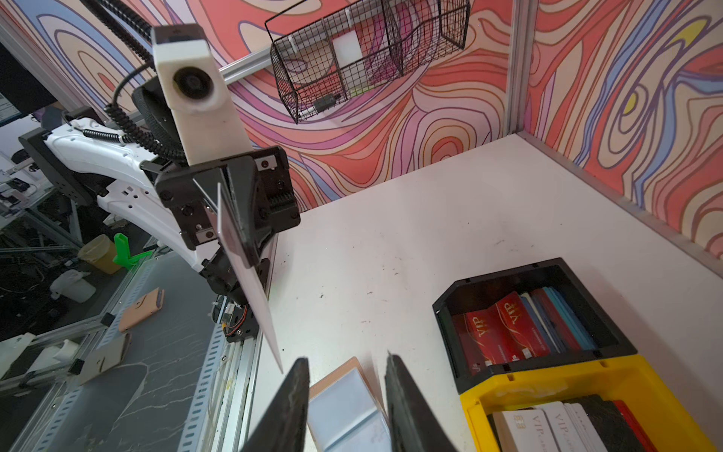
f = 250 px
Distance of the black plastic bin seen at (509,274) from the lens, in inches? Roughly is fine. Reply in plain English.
The estimated depth of the black plastic bin seen at (509,274) from the camera is 14 in.
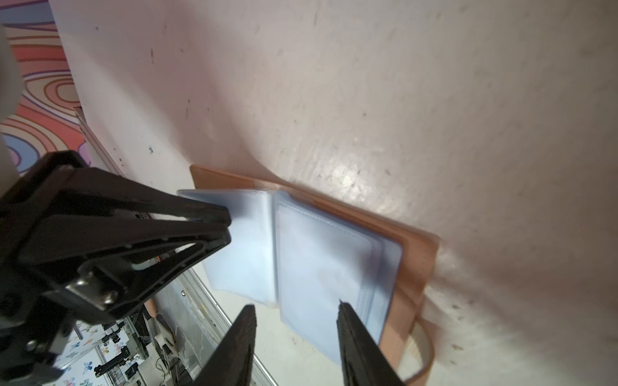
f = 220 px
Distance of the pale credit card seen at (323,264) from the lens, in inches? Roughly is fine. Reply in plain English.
The estimated depth of the pale credit card seen at (323,264) from the camera is 5 in.
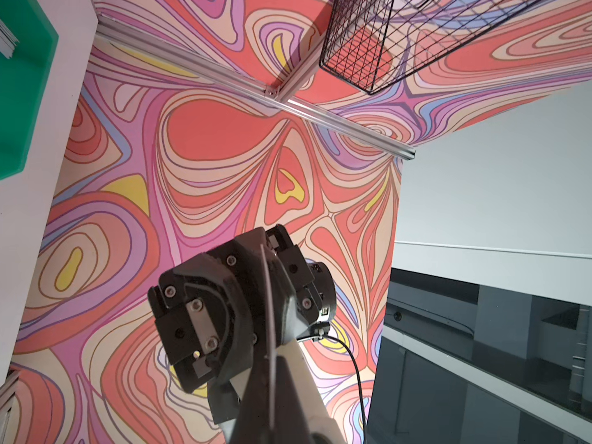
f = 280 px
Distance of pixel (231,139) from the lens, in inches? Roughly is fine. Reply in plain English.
The estimated depth of pixel (231,139) from the camera is 29 in.
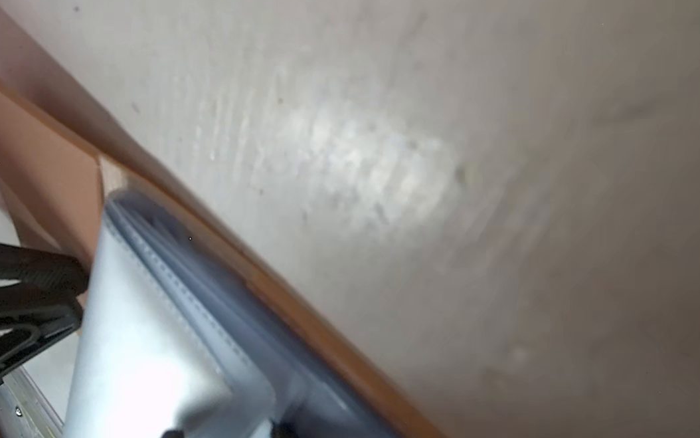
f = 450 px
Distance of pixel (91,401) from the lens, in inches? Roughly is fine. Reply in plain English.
The estimated depth of pixel (91,401) from the camera is 4 in.
